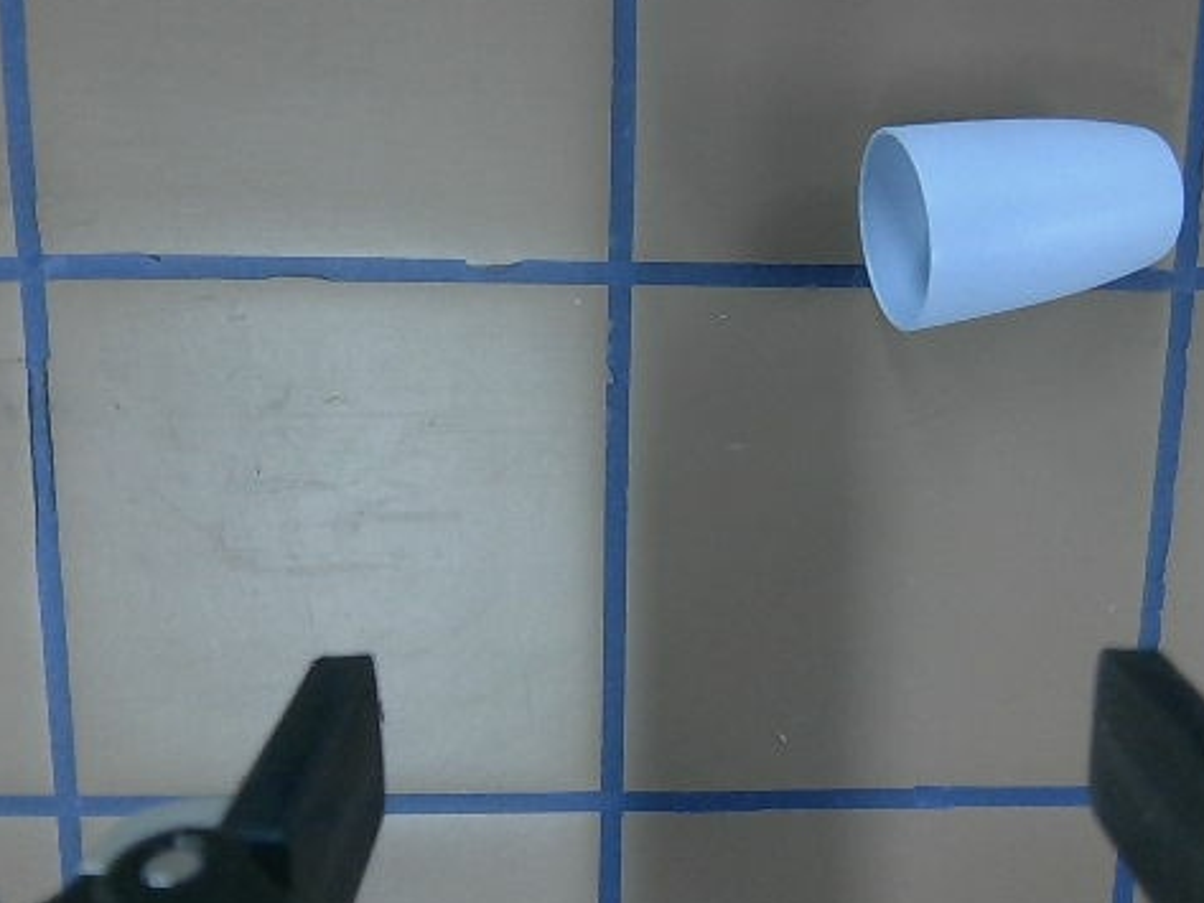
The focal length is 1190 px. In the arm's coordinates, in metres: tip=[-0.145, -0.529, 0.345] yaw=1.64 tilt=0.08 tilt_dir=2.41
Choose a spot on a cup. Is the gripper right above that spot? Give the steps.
Cup: at (999, 212)
Spot straight below the gripper: (646, 358)
Offset right in the image ≈ 0.124 m
Offset up in the image ≈ 0.059 m
Image right, in the arm's axes = (cos(yaw), sin(yaw)) = (cos(1.64), sin(1.64)) = (-0.069, 0.998)
Image up, in the arm's axes = (-sin(yaw), cos(yaw)) = (-0.998, -0.069)
Move = offset right * image right + offset up * image up = 0.124 * (-0.069, 0.998) + 0.059 * (-0.998, -0.069) = (-0.067, 0.120) m
Goal = tip + move = (-0.145, -0.529) + (-0.067, 0.120) = (-0.212, -0.409) m
Distance to move = sqrt((-0.067)^2 + 0.120^2) = 0.137 m
Lined up (within 0.02 m)? 0.137 >= 0.02, so no
